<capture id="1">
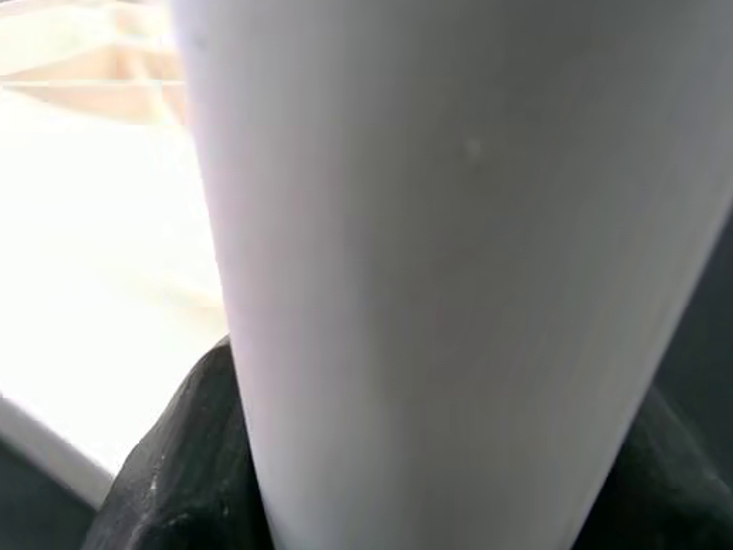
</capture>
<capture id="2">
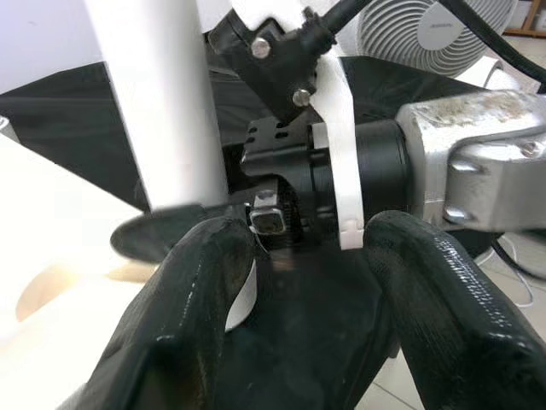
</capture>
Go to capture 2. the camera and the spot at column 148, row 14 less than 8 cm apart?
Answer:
No
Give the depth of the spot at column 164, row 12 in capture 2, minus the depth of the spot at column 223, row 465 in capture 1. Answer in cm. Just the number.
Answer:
5.6
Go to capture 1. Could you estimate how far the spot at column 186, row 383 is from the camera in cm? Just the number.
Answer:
6.6
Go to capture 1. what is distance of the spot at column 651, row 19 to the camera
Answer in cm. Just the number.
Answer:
4.5
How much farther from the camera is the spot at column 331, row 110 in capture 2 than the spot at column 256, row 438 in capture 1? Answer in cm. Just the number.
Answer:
6.6
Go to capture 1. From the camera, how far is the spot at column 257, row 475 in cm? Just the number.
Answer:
6.2
